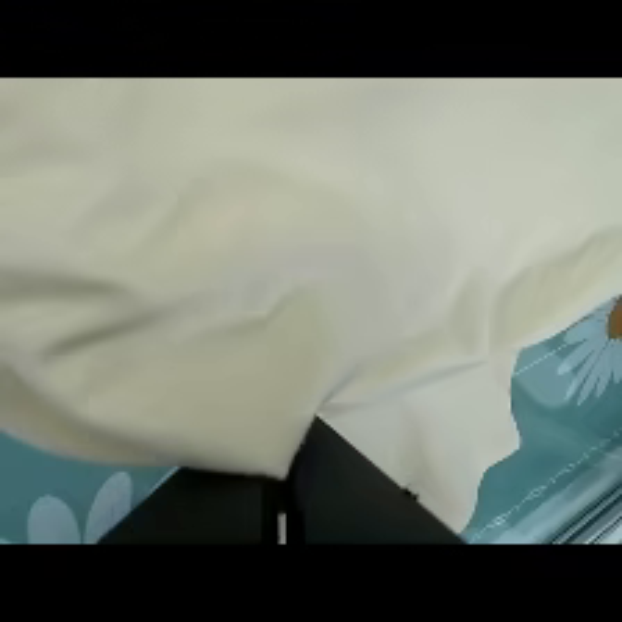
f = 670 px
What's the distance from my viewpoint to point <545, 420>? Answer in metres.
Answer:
It's about 0.370m away.
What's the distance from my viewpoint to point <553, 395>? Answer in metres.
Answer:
It's about 0.360m away.
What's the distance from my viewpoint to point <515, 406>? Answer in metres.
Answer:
It's about 0.337m away.
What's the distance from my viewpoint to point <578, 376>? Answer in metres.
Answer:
It's about 0.371m away.
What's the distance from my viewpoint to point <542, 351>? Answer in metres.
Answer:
It's about 0.330m away.
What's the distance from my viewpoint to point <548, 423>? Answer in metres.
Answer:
It's about 0.375m away.
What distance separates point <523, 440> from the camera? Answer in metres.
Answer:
0.362m, roughly.
